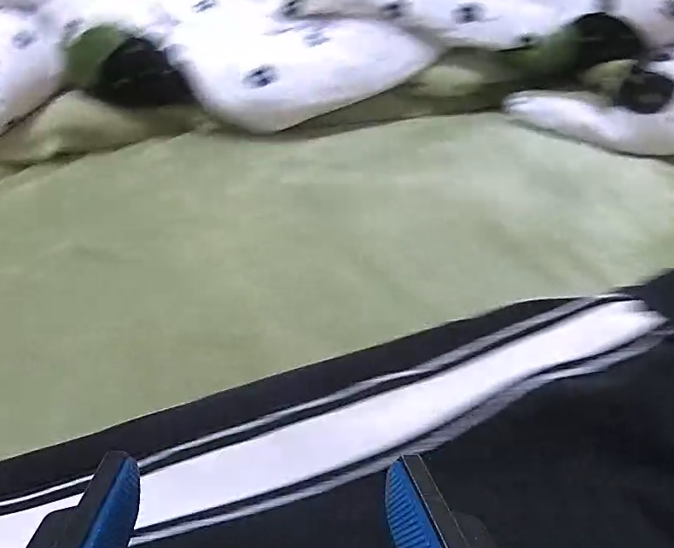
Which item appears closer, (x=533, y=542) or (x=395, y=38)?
(x=533, y=542)

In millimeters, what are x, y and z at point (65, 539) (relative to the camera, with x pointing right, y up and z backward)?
(-44, -43, -70)

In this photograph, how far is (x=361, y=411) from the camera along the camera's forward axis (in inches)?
10.05

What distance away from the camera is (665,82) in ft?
1.666

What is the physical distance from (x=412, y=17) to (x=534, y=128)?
7.75 inches

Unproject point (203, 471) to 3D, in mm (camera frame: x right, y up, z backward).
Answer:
(-65, -97, -240)

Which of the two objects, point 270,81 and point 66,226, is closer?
point 66,226

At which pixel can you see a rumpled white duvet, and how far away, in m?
(338, 40), 0.591 m

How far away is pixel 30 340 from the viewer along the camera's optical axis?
35.5cm

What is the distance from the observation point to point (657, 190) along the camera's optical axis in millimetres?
475

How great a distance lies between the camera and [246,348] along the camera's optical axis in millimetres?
339

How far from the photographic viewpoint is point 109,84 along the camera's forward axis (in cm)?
59.9

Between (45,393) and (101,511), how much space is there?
0.282 meters

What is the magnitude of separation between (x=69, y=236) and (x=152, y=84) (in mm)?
240

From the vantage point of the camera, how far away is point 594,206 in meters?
0.451

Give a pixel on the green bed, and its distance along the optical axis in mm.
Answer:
(168, 279), 403 mm

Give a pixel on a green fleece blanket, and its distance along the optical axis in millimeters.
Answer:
(100, 262), 429 millimeters

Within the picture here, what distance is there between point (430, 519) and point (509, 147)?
1.768ft

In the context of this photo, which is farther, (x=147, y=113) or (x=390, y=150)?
(x=147, y=113)

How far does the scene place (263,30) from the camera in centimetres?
60.6
